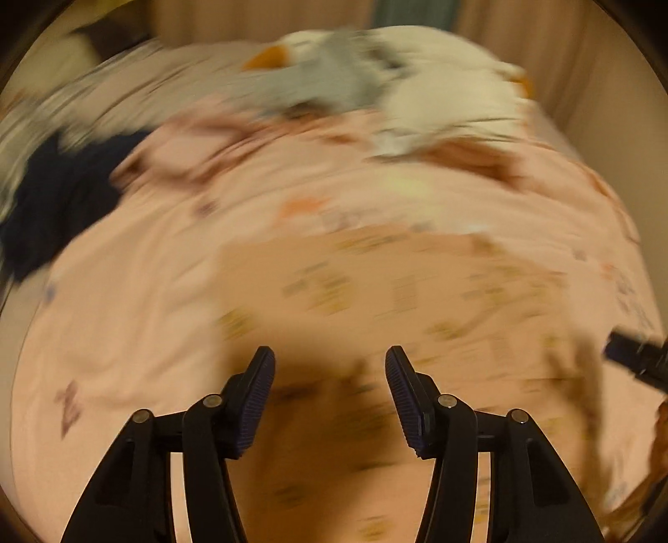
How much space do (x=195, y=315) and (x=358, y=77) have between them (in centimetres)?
45.8

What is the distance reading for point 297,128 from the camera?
370mm

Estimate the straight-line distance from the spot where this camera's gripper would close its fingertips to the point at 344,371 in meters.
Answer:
0.06

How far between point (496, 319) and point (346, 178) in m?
0.23

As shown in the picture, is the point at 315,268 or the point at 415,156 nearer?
the point at 315,268

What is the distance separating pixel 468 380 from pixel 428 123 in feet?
1.11

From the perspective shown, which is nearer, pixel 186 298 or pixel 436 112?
pixel 186 298

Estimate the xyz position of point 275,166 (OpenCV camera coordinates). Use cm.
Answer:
(-7.8, -16.7, 32.4)

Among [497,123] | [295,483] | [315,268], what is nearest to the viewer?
[295,483]

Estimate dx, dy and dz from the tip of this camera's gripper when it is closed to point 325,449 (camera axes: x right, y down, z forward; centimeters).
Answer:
(-0.4, 7.8, 2.3)

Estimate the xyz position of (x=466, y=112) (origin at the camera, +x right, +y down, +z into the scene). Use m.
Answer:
(0.195, -0.252, 0.272)

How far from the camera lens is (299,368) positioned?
0.18 m

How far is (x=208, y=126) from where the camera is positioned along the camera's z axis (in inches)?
11.18

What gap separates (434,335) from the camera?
208 millimetres

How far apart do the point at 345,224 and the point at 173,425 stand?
0.796 feet

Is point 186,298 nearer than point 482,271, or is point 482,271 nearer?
point 186,298

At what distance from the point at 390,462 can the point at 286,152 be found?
399 millimetres

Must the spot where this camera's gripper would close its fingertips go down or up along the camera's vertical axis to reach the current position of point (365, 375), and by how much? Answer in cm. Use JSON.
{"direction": "down", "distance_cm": 3.2}

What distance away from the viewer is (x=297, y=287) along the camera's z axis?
0.22 metres

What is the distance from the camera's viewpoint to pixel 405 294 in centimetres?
22.9

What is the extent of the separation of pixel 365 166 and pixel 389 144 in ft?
0.21

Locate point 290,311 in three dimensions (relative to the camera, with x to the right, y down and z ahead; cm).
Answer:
(-3.4, 2.0, 20.9)

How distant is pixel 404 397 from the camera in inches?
3.38

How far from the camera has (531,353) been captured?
20.3cm

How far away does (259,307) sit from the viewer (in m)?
0.21

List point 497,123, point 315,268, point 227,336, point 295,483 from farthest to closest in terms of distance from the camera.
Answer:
point 497,123
point 315,268
point 227,336
point 295,483

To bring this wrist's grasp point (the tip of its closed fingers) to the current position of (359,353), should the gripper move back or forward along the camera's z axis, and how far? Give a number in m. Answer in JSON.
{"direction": "forward", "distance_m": 0.065}
